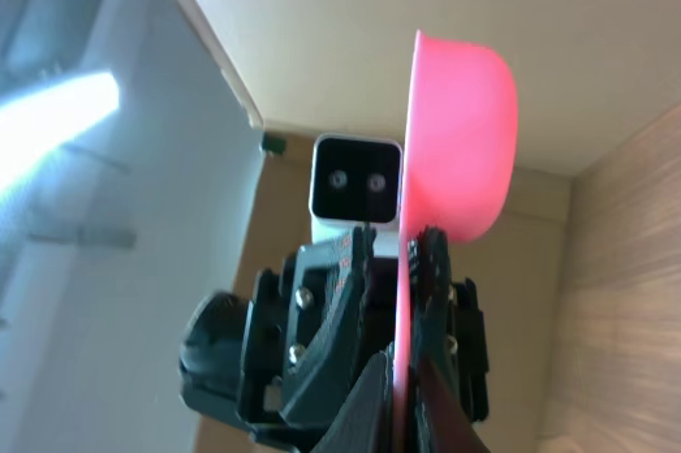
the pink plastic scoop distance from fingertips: 6.4 centimetres
